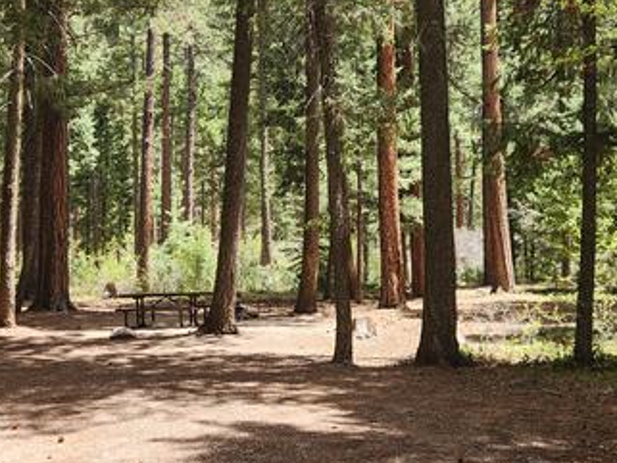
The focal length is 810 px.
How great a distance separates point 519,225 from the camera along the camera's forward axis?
2959 centimetres

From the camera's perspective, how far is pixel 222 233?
1360 cm

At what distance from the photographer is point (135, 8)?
45.3 feet

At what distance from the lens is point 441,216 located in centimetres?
1004

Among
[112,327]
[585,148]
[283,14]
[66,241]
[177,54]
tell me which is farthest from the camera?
[177,54]

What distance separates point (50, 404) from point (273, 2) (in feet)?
22.9

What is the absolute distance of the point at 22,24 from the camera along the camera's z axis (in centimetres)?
1176

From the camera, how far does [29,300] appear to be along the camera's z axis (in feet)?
60.6

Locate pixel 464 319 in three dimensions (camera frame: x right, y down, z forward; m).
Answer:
(3.04, 1.72, 15.95)

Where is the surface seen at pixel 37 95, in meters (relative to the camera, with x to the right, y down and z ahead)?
(-4.91, -2.47, 14.50)

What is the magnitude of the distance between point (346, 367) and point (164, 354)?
2902 millimetres

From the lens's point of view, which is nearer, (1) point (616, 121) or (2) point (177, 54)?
(1) point (616, 121)

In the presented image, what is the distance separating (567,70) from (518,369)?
12.0 ft

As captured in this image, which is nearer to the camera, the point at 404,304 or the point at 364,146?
the point at 364,146

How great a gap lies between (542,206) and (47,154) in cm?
1054

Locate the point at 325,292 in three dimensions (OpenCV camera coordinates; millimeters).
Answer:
(455, 1636, 21753)

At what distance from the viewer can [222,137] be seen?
146 ft

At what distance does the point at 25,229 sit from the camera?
20.4 m

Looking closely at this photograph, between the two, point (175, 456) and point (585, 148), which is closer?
point (175, 456)

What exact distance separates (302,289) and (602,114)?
8915mm

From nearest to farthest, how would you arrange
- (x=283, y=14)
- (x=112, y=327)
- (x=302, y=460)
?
(x=302, y=460), (x=283, y=14), (x=112, y=327)

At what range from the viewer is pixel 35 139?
1921 cm

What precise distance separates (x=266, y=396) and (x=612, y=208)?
6721mm
